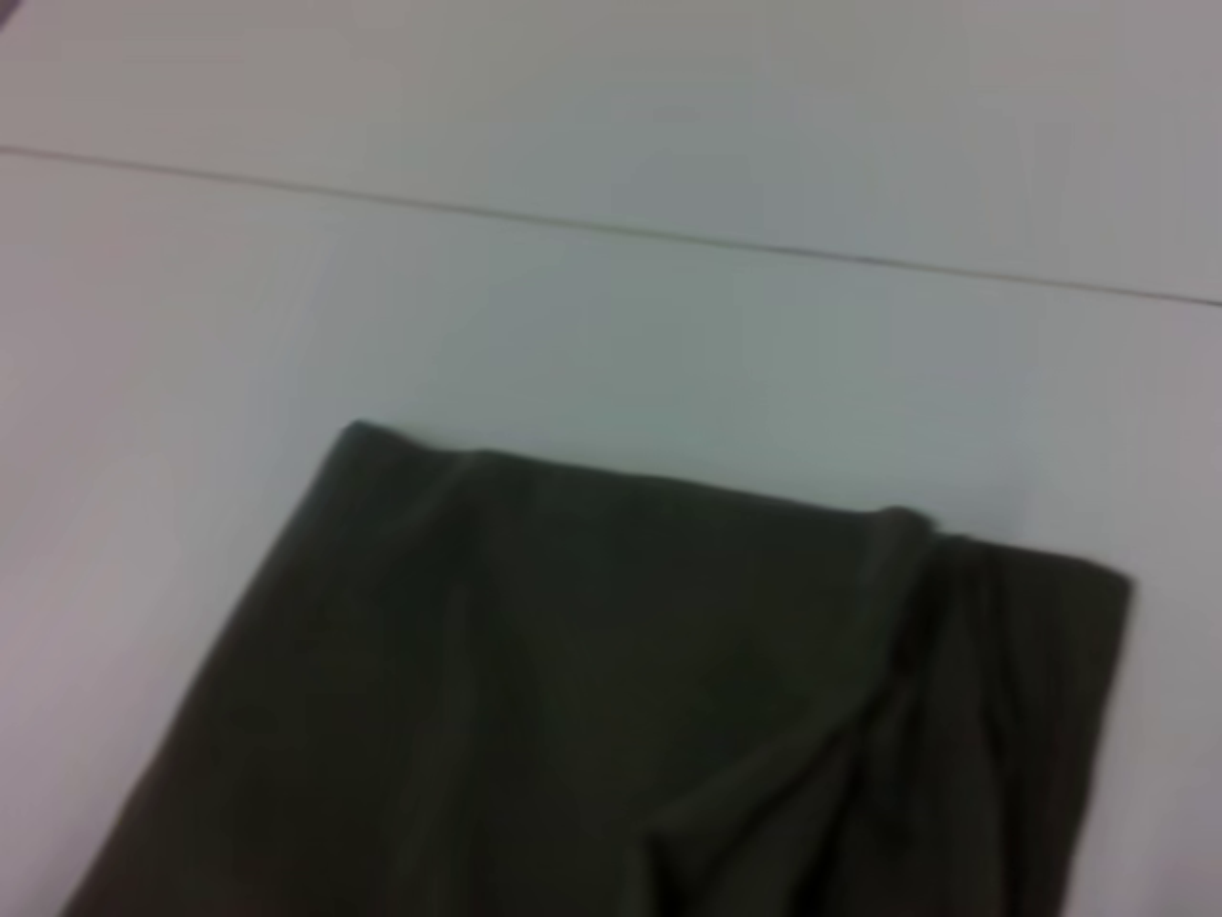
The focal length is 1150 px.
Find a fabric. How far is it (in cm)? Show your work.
Position in the image: (506, 686)
Edges: (203, 670), (1112, 670)
Apparent span = 1112 - 203 = 909 px
Actual span ≈ 28.9 cm
Distance = focal length × actual span / apparent span = 1150 × 28.9 / 909 = 36.6 cm
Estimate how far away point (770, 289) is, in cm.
41.0
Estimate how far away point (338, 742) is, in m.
0.371
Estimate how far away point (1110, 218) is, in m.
0.375
